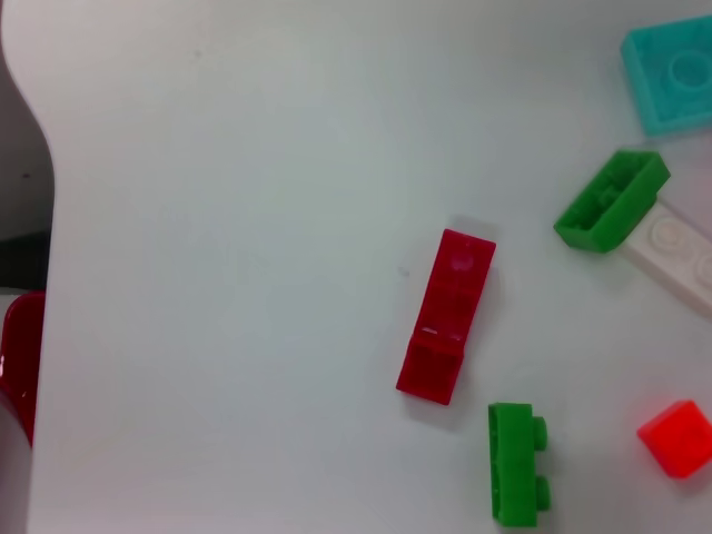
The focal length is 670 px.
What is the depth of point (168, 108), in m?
0.22
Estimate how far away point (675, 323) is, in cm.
19.9
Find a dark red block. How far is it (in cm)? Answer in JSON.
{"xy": [447, 315], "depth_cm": 19.4}
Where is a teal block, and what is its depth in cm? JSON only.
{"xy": [673, 61], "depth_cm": 20.5}
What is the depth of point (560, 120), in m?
0.21
